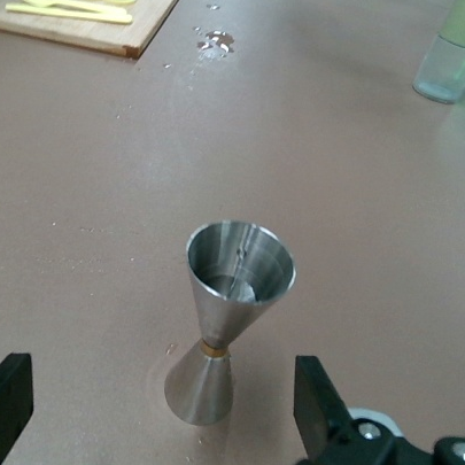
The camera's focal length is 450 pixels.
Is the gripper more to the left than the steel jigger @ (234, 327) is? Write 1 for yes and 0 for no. 1
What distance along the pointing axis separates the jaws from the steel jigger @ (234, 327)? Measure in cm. I'd say 3.4 cm.
